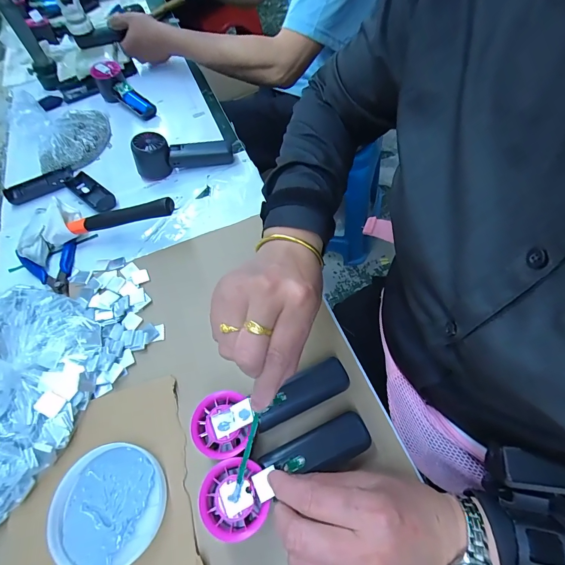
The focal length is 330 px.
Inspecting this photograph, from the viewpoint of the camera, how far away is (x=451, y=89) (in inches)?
8.35

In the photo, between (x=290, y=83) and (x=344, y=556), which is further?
(x=290, y=83)

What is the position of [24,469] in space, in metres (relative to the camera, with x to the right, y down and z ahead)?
(-0.250, 0.182, 0.322)

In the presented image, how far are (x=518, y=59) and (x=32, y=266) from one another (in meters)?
0.558

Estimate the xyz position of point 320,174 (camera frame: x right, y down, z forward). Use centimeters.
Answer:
(3.8, -10.6, 32.5)

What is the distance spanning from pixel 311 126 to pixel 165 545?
1.371 feet

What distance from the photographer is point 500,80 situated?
0.187m

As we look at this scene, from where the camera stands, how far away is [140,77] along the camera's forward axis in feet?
2.474

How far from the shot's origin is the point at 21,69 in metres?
0.769

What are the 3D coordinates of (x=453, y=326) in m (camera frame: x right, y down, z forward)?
(0.121, 0.031, 0.235)

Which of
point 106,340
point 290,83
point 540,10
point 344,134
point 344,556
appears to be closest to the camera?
point 540,10

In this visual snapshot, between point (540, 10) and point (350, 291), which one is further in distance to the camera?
point (350, 291)

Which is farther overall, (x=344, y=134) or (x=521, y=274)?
(x=344, y=134)

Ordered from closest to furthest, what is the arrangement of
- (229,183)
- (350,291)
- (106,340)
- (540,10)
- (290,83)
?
(540,10), (106,340), (229,183), (290,83), (350,291)

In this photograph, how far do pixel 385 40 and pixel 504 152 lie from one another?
148 millimetres

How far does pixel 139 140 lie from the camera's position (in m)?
0.517

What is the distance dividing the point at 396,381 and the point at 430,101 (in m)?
0.295

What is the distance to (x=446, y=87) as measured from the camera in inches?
8.43

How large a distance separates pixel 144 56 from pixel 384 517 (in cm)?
89.6

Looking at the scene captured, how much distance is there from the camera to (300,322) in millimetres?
234

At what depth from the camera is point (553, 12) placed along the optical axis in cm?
16.3

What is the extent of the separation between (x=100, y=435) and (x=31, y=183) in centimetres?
45.1

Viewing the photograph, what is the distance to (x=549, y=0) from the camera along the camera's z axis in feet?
0.535
